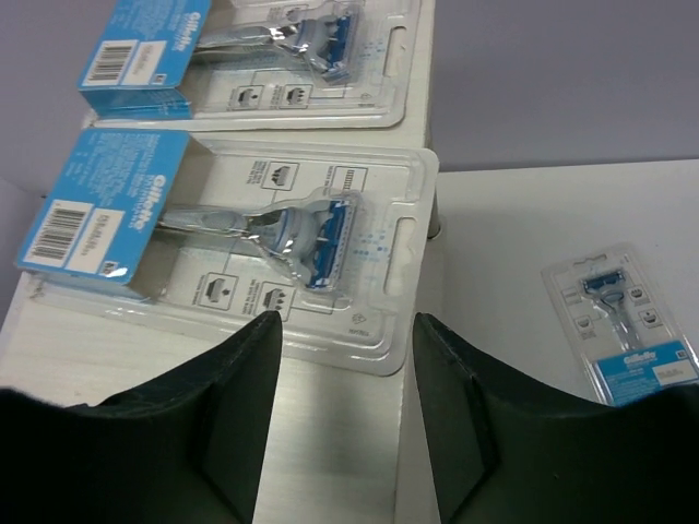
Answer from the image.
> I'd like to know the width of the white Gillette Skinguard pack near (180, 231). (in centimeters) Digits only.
9.6
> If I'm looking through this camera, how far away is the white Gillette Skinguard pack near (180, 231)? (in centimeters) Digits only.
19.3
